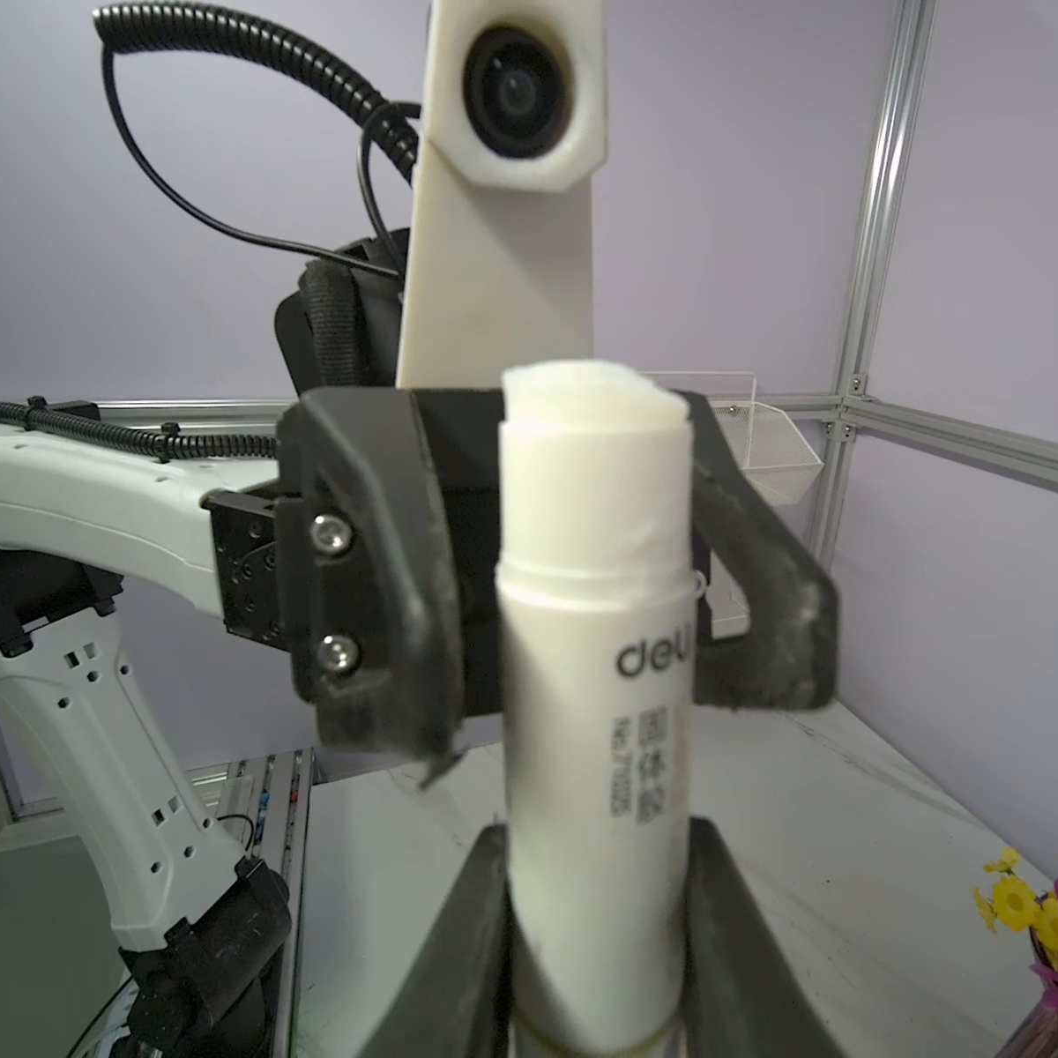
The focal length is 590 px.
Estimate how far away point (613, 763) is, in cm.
6.7
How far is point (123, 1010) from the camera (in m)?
0.466
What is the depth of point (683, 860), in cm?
7.4
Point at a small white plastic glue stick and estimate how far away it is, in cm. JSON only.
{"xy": [593, 570], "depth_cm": 6.5}
